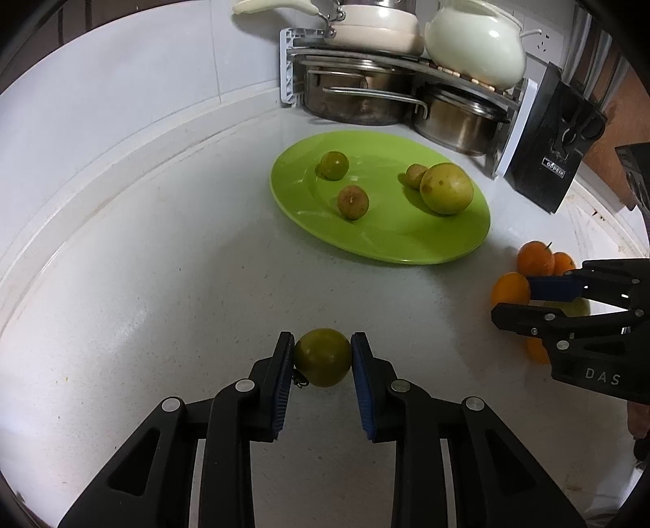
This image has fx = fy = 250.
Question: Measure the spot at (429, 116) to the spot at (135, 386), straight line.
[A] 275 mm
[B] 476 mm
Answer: B

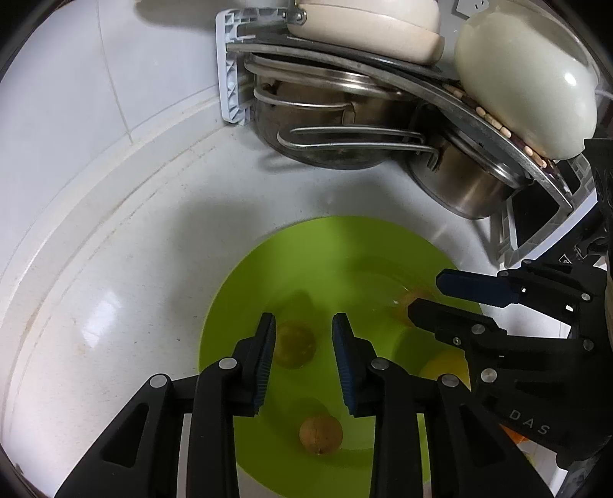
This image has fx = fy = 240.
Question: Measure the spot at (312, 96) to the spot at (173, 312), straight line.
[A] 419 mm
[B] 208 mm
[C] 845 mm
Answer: B

